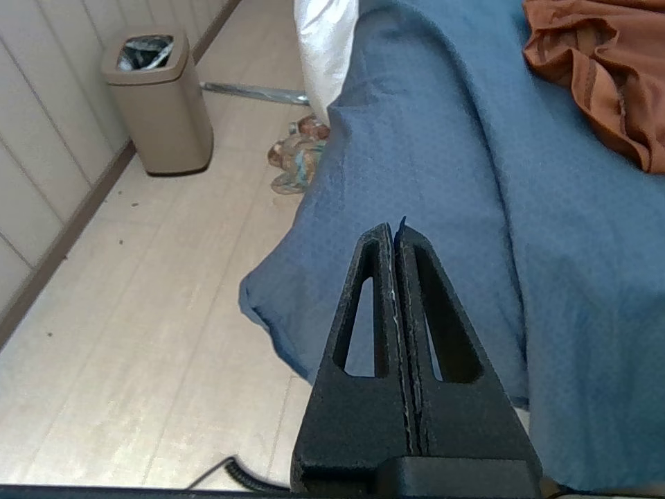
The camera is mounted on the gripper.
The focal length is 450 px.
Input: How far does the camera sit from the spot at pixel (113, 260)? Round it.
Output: 1.13 m
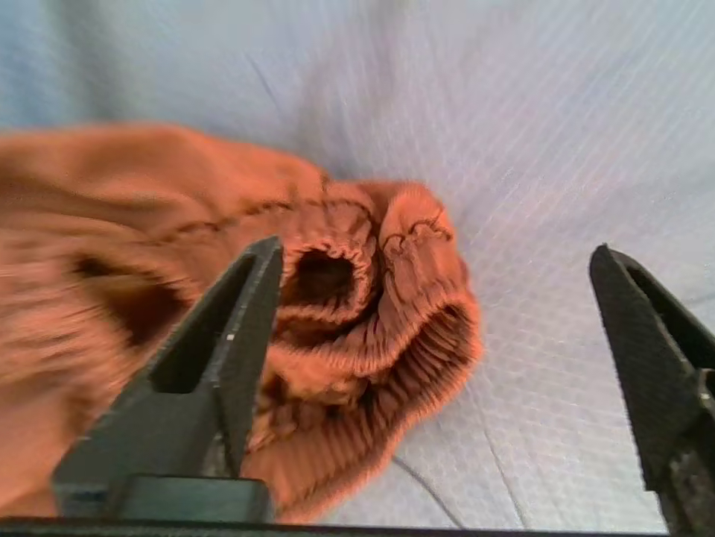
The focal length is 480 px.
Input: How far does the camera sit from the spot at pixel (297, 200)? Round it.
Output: 0.19 m
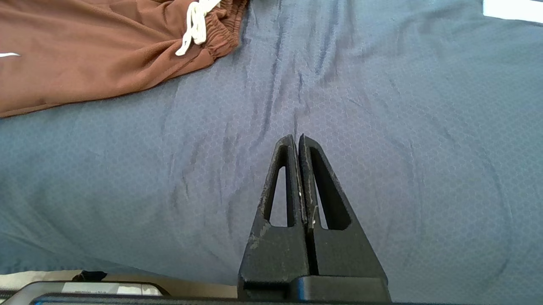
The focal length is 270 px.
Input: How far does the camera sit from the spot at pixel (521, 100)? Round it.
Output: 0.32 m
